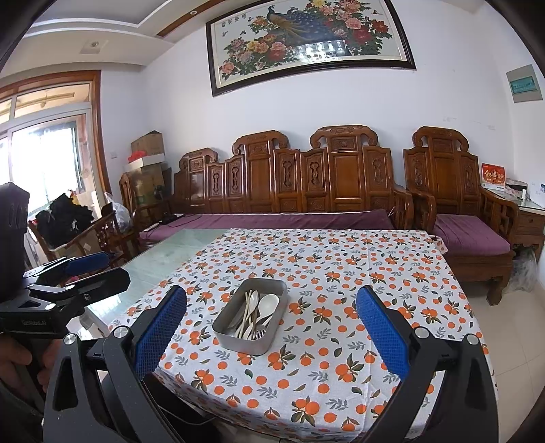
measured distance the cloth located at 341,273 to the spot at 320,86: 148 cm
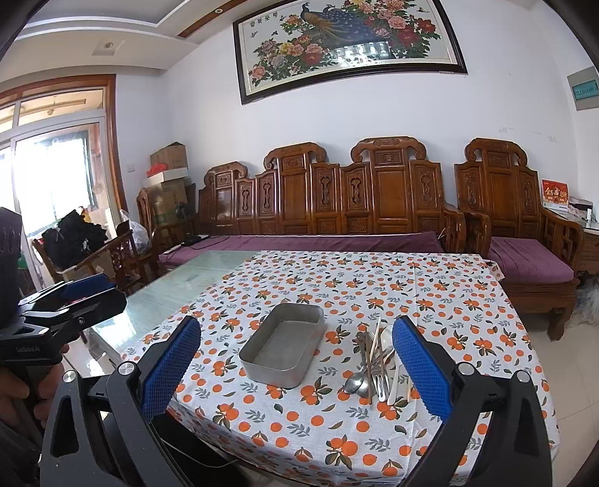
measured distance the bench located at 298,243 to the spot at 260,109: 119 cm
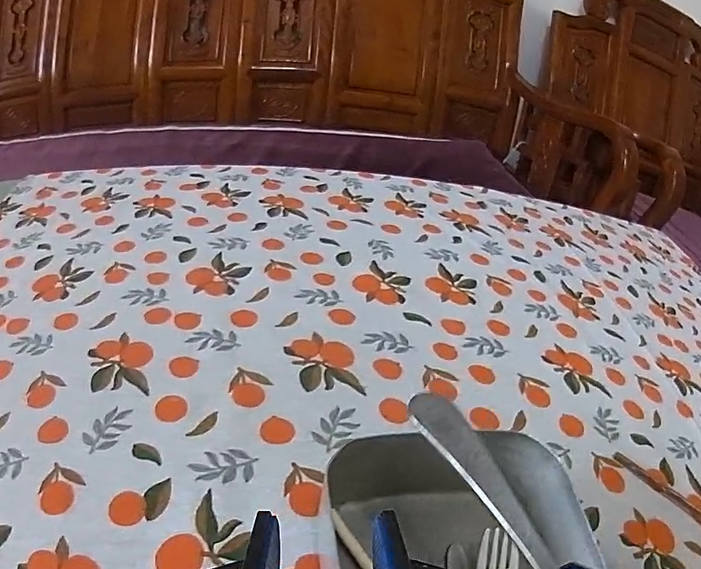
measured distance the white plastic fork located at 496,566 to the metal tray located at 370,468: 8 cm
